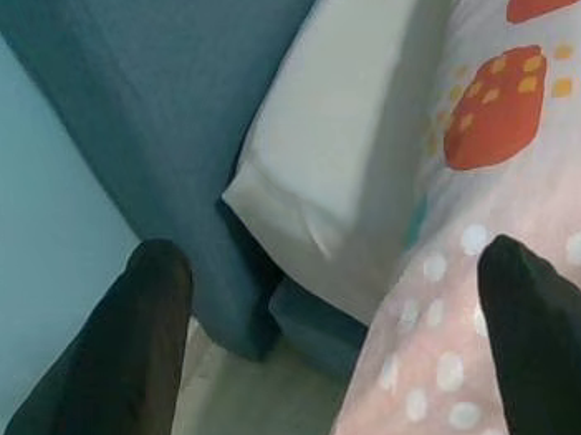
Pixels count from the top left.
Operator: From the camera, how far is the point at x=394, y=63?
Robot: Roughly 46.8 centimetres.
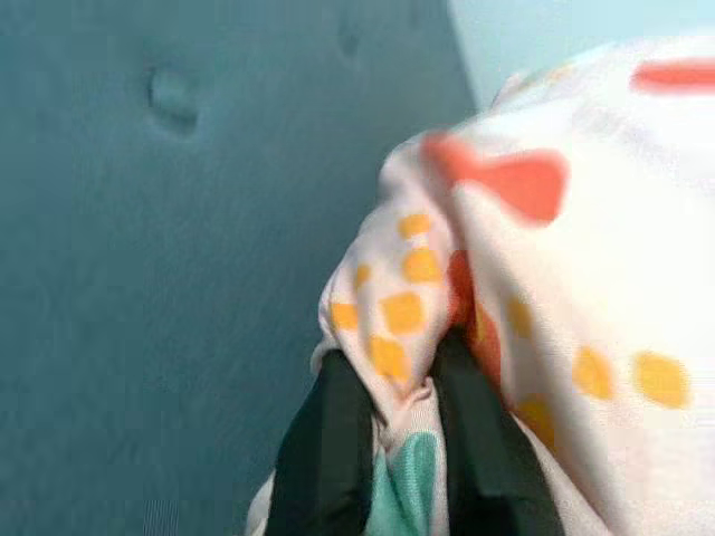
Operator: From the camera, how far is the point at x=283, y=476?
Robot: Roughly 6.5 centimetres.
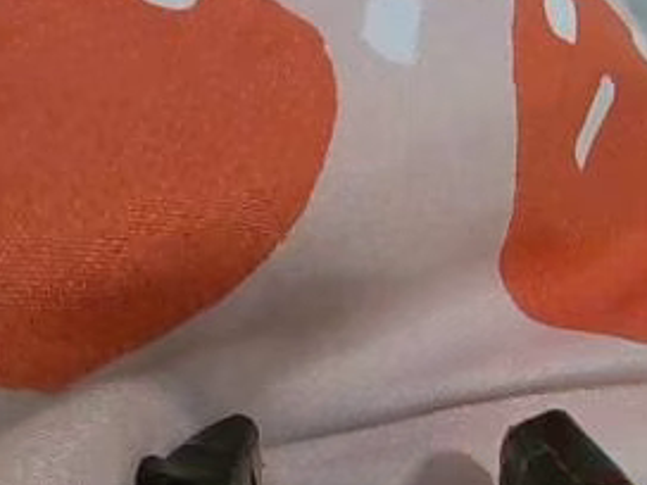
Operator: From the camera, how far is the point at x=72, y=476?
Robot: Roughly 7.6 centimetres.
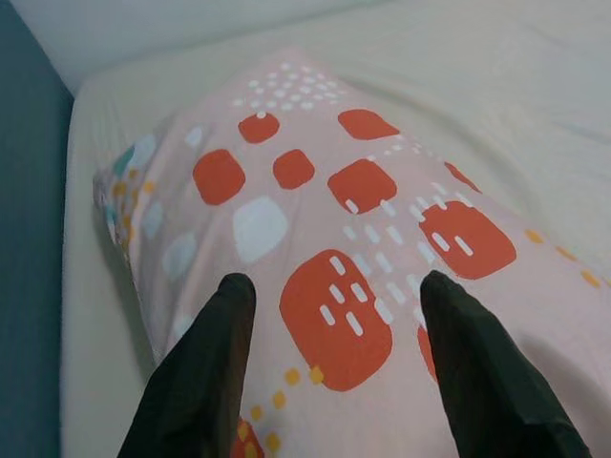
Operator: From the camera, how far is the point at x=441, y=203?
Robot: Roughly 30.0 centimetres.
